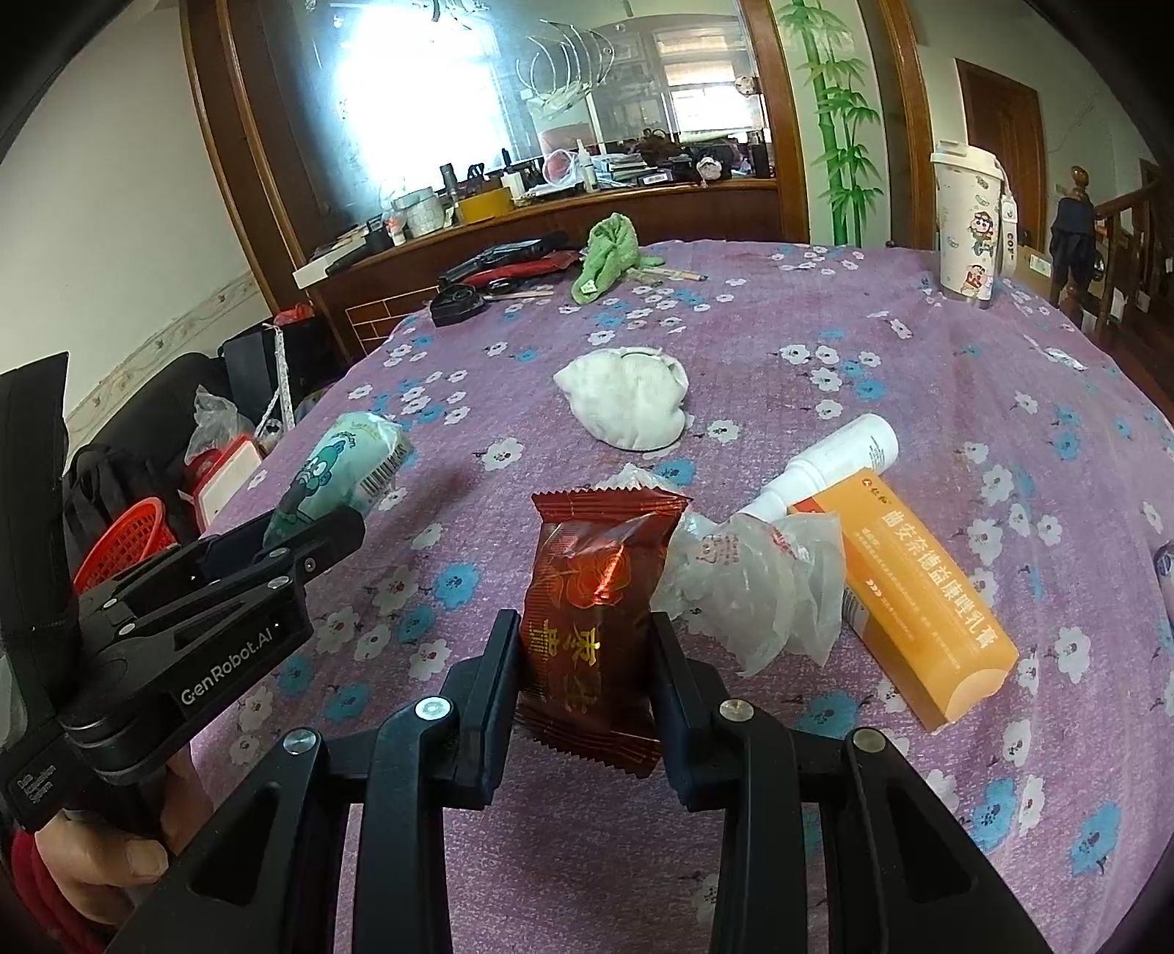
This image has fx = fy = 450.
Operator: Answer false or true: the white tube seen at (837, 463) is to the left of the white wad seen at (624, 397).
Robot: False.
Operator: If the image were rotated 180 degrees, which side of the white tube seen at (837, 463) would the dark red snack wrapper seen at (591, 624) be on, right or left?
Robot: Right.
